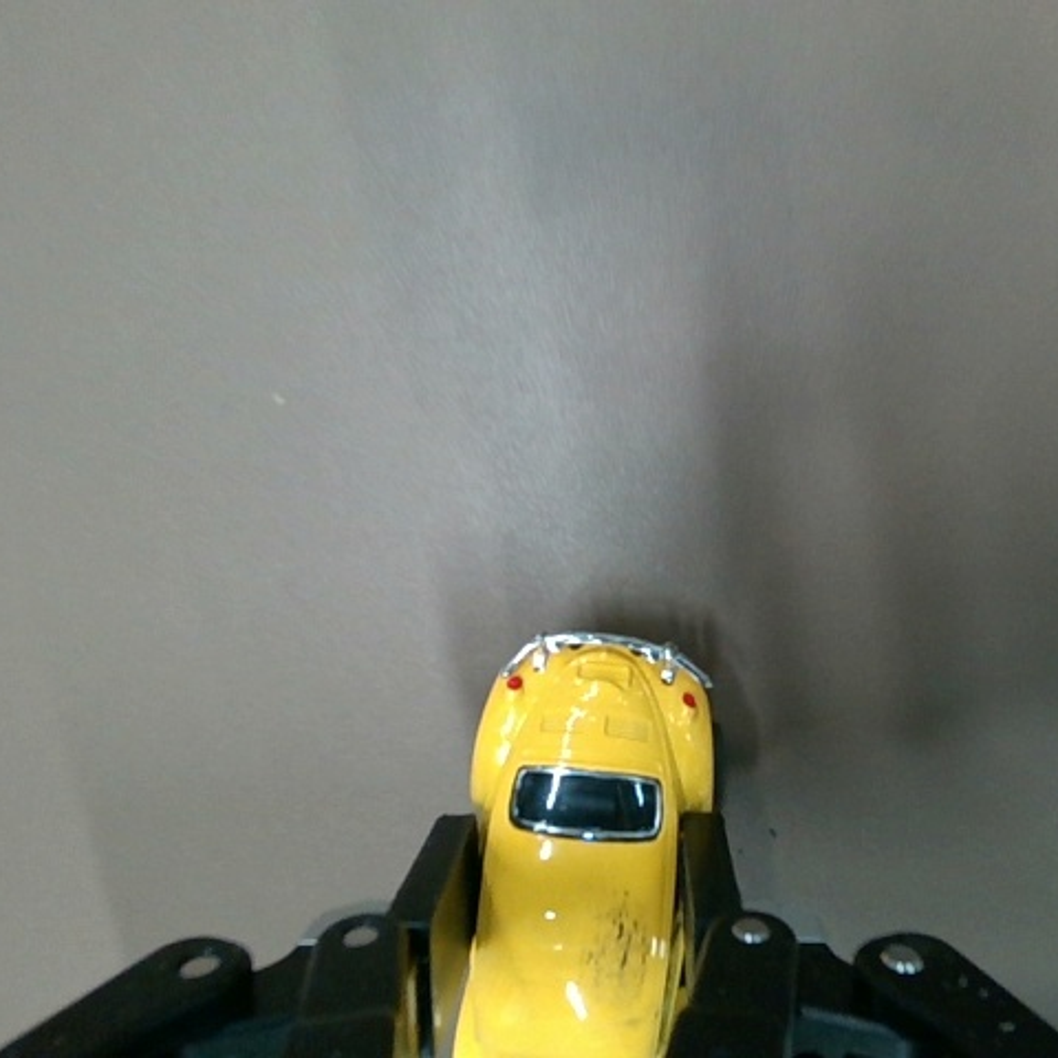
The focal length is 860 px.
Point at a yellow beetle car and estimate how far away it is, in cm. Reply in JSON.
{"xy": [591, 759], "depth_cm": 14.6}
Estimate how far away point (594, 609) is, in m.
0.180
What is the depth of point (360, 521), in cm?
18.1
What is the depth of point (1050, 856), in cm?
18.2
